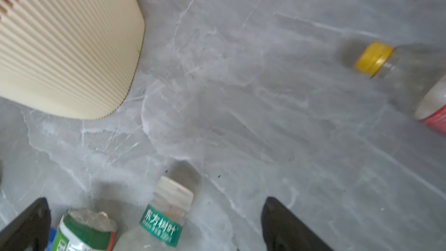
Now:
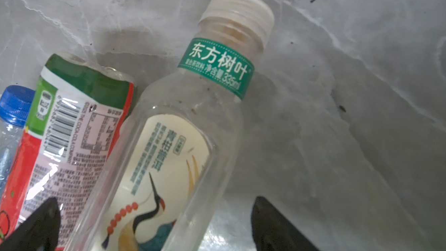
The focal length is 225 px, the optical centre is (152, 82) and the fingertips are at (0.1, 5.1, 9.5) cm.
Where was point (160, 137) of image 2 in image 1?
out of view
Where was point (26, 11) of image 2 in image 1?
[49, 161]
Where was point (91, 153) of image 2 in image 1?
out of view
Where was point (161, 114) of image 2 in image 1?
out of view
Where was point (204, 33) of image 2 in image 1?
[154, 203]
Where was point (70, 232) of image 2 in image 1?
out of view
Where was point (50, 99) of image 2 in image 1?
[64, 246]
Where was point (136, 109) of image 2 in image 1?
out of view
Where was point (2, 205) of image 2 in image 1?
out of view
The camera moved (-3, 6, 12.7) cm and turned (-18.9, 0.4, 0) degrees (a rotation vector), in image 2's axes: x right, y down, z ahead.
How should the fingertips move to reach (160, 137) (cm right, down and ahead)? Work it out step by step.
Match in image 1: out of view, so can't triangulate
Estimated depth ≈ 10.5 cm
Right of the camera ≈ 0.4 cm
Down from the camera ≈ 2.4 cm
From the fingertips = (right, down, depth) − fingertips = (0.4, 2.4, 10.5) − (0.1, 5.1, 9.5) = (0.3, -2.7, 1.0) cm
Is that point where the fingertips would close? no
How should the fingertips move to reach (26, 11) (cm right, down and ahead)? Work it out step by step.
Match in image 1: (49, 161)
Lens distortion: small, but non-square pixels can throw off triangulation
Estimated depth ≈ 22.0 cm
Right of the camera ≈ -12.4 cm
Down from the camera ≈ -6.4 cm
From the fingertips = (right, down, depth) − fingertips = (-12.4, -6.4, 22.0) − (0.1, 5.1, 9.5) = (-12.5, -11.5, 12.5) cm
Is that point where the fingertips would close? no
